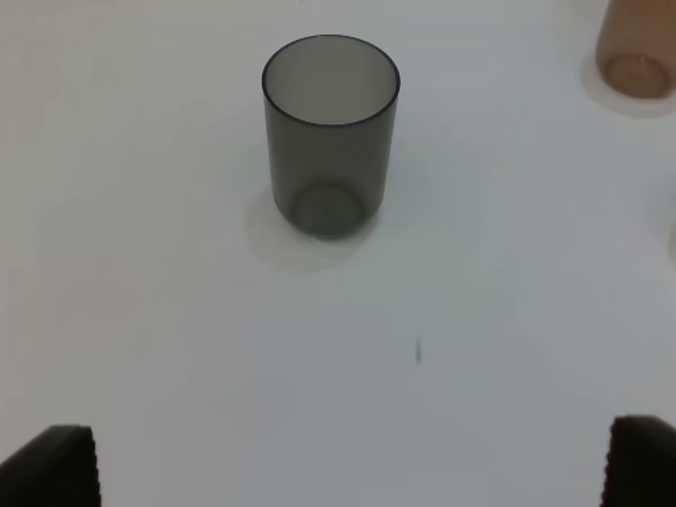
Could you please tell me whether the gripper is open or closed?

The gripper is open, with its two dark fingers spread wide apart.

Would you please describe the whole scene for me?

A see-through grey cup stands upright on a smooth, pale surface, with part of a brownish cup in the top right corner. Two dark gripper fingers show at the bottom corners of the view. There is also a small dark mark on the surface, below and to the right of the grey cup.

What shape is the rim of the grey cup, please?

The rim is round, and it looks oval from this angle.

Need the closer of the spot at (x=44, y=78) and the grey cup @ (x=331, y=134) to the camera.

grey cup @ (x=331, y=134)

